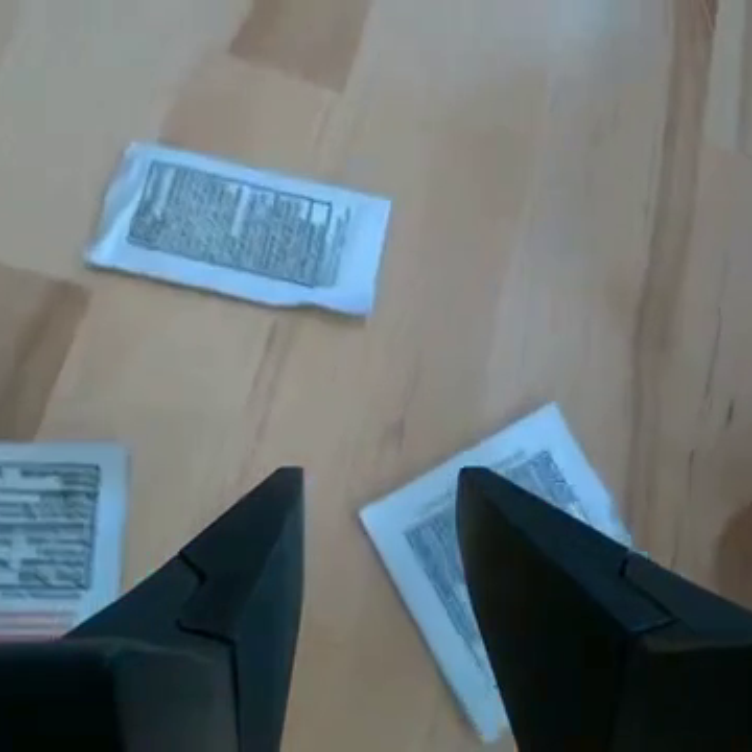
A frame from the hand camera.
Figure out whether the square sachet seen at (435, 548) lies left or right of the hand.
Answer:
right
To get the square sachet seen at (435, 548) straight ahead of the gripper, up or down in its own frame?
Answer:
down
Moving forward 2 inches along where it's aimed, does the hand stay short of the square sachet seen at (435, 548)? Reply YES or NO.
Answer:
NO
